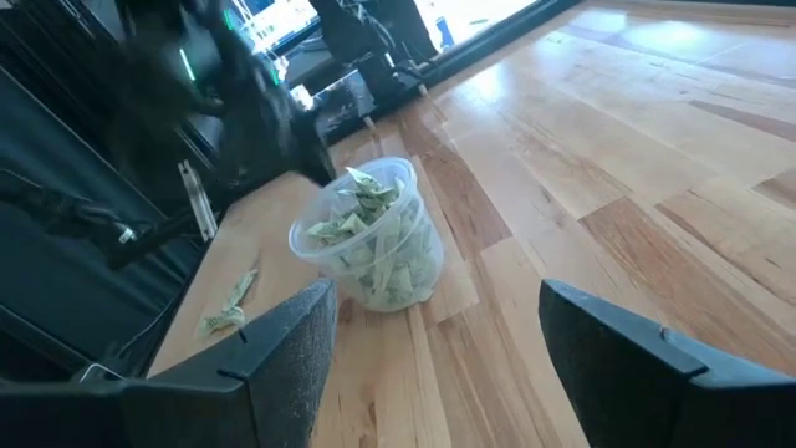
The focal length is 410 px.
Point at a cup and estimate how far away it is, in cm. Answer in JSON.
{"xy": [374, 237], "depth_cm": 26.0}
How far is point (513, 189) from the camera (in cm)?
36.2
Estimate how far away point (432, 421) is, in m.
0.232
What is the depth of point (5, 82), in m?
1.470
